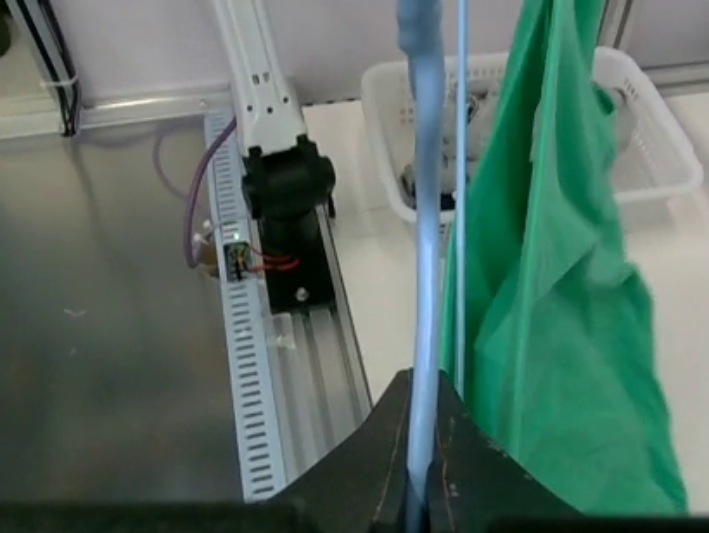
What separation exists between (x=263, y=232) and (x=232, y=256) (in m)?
0.053

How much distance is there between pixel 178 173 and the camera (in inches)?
34.54

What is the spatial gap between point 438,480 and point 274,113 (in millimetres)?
594

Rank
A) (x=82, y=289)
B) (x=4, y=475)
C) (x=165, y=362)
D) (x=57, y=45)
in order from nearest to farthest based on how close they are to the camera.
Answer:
(x=4, y=475) → (x=165, y=362) → (x=82, y=289) → (x=57, y=45)

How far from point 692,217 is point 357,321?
44.3 cm

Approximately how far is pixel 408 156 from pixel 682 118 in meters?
0.408

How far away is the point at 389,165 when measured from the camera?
72.0cm

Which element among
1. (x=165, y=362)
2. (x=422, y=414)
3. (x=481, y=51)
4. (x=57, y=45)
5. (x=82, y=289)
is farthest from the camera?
(x=481, y=51)

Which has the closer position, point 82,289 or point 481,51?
point 82,289

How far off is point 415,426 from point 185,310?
0.660m

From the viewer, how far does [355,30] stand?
0.943m

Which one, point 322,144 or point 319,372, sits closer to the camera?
point 319,372

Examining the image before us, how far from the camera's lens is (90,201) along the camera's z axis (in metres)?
0.850

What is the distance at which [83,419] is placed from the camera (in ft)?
2.172

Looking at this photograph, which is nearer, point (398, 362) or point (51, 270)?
point (398, 362)

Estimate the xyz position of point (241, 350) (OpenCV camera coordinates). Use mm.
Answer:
(-114, 86, 701)

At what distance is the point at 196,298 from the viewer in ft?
2.457

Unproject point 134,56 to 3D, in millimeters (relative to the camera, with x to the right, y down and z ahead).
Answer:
(-285, -273, 931)

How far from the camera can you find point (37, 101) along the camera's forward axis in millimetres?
956

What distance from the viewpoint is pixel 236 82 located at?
0.636 meters

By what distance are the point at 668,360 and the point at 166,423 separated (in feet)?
1.676

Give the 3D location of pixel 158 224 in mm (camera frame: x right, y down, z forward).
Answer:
(-228, -48, 823)

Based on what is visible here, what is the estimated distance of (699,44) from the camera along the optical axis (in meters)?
1.074
